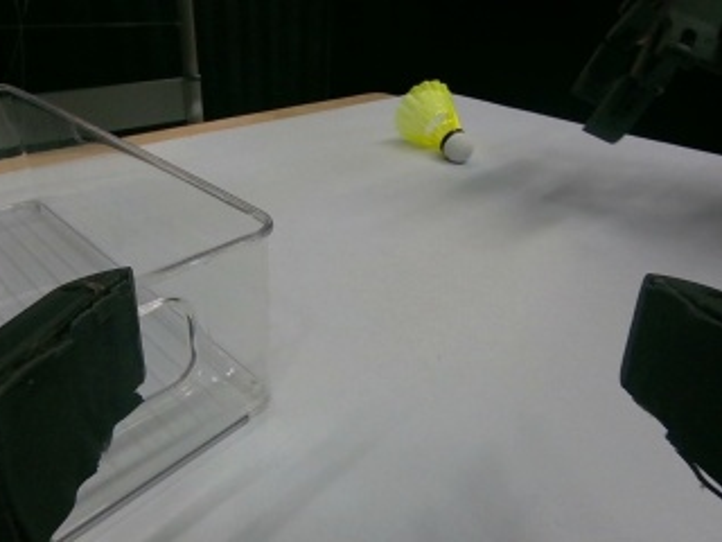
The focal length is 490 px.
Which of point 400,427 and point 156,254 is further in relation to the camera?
point 156,254

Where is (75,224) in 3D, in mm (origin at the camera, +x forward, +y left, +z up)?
(284, 172, 28)

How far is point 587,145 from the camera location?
1.766 feet

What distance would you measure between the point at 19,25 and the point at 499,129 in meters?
1.374

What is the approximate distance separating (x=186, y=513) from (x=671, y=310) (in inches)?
5.60

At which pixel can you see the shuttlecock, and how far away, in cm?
[432, 116], 46.1 cm

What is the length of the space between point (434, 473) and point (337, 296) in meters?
0.108

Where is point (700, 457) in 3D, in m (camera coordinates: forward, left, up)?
(0.077, -0.052, -0.029)

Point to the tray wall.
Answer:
(197, 242)

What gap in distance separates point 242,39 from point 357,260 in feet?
4.582

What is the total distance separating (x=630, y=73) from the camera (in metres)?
0.306

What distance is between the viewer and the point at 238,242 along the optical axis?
139mm

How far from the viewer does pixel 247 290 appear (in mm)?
151

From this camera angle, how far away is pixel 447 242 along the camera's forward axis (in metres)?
0.319

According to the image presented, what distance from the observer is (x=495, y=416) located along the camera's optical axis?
0.647 feet

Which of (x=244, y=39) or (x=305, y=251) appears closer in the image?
(x=305, y=251)

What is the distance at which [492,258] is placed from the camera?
12.07 inches

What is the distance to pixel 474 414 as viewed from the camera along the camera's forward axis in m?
0.198

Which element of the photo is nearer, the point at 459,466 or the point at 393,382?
the point at 459,466
